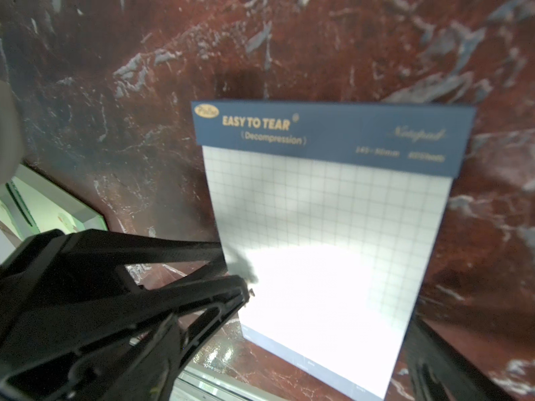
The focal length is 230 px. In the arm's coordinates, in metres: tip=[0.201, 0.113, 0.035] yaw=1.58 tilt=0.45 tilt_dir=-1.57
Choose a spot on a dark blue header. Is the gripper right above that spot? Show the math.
Dark blue header: pixel (300, 124)
Spot straight below the gripper: (305, 296)
Error right in the image ≈ -0.003 m
Error up in the image ≈ 0.074 m
Image right, in the arm's axes = (cos(yaw), sin(yaw)) = (cos(1.58), sin(1.58)) = (-0.009, 1.000)
Image up, in the arm's axes = (-sin(yaw), cos(yaw)) = (-1.000, -0.009)
Move = error right × image right + error up × image up = -0.003 × (-0.009, 1.000) + 0.074 × (-1.000, -0.009) = (-0.074, -0.004) m
Target = tip + move = (0.201, 0.113) + (-0.074, -0.004) = (0.127, 0.109) m
Length of the move = √((-0.074)² + (-0.004)²) = 0.074 m
Lined up (within 0.02 m)? 0.074 ≥ 0.02, so no
